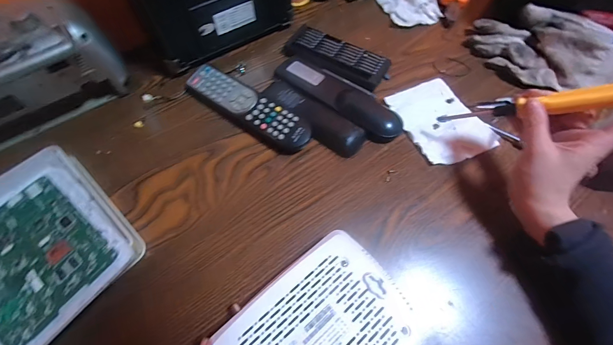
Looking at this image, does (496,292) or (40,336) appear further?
(496,292)

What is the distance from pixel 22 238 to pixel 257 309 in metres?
0.238

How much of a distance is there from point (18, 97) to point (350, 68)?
39.3cm

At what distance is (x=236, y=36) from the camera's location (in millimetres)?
413

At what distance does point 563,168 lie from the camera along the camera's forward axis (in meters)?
0.263

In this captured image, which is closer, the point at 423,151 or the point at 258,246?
the point at 258,246

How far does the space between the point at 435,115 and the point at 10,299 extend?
0.501 m

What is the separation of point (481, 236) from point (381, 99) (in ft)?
0.695

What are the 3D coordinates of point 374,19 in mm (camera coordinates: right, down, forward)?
(117, -262, 488)

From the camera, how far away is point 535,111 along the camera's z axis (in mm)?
278

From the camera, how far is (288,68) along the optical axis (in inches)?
15.87

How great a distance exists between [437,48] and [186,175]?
421 millimetres

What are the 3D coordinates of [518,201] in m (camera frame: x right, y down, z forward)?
(0.219, 0.030, 0.295)

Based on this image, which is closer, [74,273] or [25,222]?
[74,273]

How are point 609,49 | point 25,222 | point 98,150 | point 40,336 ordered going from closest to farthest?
point 40,336 < point 25,222 < point 98,150 < point 609,49

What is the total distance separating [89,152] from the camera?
0.341 m

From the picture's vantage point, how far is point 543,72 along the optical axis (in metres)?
0.408

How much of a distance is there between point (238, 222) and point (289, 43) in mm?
281

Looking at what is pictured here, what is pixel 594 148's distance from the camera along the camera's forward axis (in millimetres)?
257

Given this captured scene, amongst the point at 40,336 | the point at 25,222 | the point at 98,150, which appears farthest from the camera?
the point at 98,150

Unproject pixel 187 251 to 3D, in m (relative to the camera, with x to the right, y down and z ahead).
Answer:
(-0.127, 0.084, 0.304)

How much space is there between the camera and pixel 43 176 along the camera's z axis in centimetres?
31.3

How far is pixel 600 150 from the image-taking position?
0.256m
